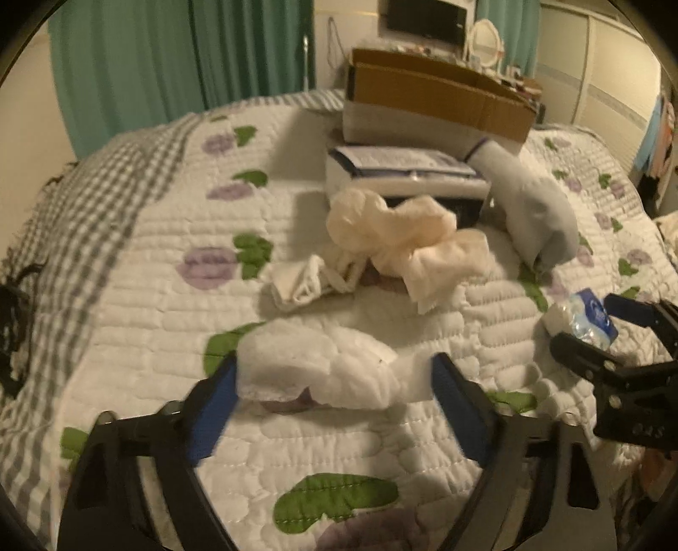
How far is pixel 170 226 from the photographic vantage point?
0.18m

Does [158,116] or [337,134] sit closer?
[337,134]

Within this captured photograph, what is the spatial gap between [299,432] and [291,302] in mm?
68

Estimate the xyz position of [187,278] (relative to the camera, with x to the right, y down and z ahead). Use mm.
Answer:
(-103, -4, 161)

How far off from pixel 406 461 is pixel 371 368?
0.05 meters

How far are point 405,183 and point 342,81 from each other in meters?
2.13

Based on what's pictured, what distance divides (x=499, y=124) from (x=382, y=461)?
31.5cm

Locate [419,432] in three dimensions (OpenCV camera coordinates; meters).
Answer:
(0.040, 0.072, 0.108)

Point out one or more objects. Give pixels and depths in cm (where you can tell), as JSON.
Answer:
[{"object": "grey checked blanket", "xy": [84, 186]}, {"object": "cream crumpled cloth", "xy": [402, 237], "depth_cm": 13.1}, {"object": "quilted bed", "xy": [140, 330], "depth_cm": 13.1}, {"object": "small white cloth", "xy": [301, 284], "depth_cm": 13.7}, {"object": "white cotton wad", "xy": [313, 368], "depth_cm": 10.0}]

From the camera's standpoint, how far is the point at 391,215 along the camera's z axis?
4.84 inches

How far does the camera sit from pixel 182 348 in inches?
5.06

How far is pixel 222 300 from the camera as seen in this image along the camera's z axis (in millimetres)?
154

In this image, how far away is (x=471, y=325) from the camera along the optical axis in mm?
143

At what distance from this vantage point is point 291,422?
113 millimetres

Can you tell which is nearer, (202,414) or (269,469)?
(202,414)

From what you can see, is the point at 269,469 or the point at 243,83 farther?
the point at 243,83

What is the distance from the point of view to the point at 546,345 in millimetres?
130

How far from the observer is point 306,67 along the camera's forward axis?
4.913 ft
